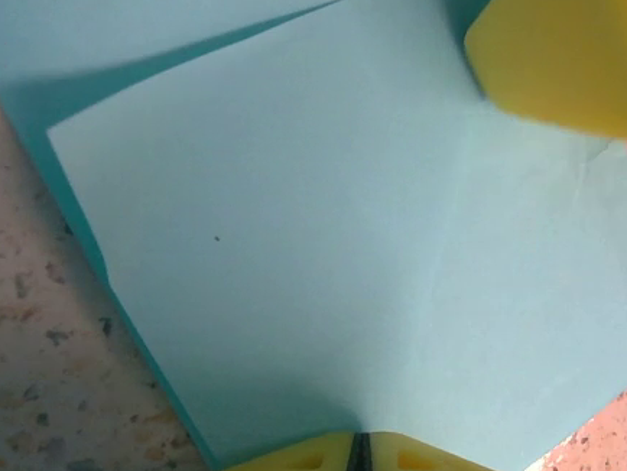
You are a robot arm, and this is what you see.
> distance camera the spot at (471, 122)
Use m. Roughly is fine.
In camera coordinates, the spot at (471, 122) has a depth of 0.10 m.
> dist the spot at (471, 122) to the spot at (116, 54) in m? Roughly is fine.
Between the spot at (471, 122) and the spot at (116, 54), the distance is 0.06 m.
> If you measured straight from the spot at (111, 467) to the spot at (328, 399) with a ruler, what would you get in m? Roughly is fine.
The 3D distance between the spot at (111, 467) and the spot at (328, 399) comes to 0.03 m.
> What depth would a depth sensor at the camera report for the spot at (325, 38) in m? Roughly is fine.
The distance from the camera to the spot at (325, 38) is 0.09 m.
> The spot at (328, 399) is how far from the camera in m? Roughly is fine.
The spot at (328, 399) sits 0.09 m from the camera.
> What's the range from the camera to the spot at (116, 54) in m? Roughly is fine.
The distance between the lens and the spot at (116, 54) is 0.08 m.
